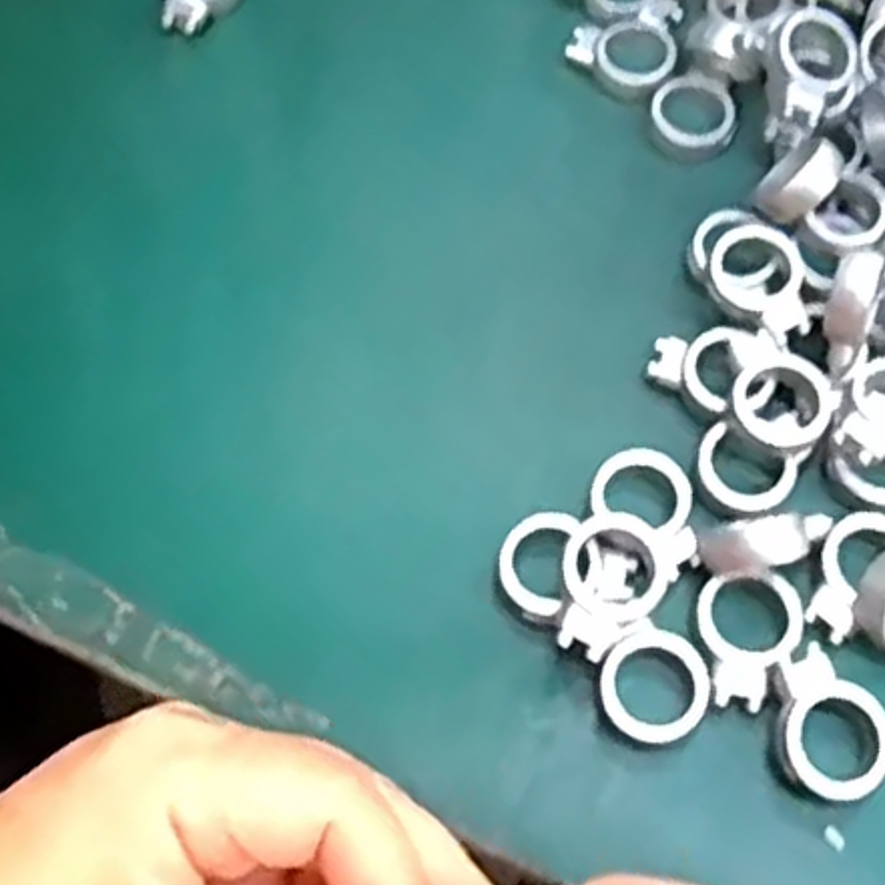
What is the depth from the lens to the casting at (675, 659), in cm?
29.7
